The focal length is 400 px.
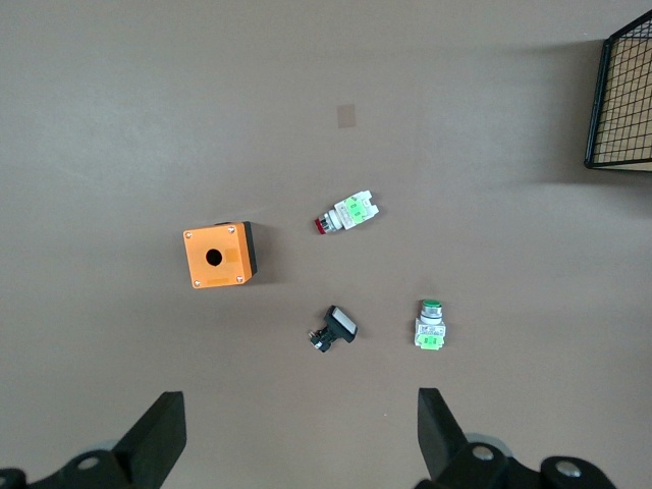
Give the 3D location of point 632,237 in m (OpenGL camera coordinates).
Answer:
(0.403, 0.015, -0.521)

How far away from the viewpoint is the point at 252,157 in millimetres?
543

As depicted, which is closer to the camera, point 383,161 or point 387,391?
point 383,161

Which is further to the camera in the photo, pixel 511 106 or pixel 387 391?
pixel 387 391

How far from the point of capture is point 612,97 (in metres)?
0.49

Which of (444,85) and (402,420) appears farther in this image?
(402,420)

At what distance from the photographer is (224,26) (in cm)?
51.8

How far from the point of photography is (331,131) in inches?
20.83

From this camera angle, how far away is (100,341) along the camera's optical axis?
60.7cm

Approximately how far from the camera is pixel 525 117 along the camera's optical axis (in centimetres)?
50.7

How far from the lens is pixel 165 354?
60.2 centimetres

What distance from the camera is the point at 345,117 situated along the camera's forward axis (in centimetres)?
52.5

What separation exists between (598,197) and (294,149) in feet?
1.34

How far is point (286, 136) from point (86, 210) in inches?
12.46

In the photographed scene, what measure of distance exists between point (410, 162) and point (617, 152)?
24.6cm

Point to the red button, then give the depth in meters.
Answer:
(346, 213), 0.518 meters

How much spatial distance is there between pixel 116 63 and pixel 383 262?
458 mm

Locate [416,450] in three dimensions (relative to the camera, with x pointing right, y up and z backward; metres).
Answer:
(0.132, -0.306, -0.595)
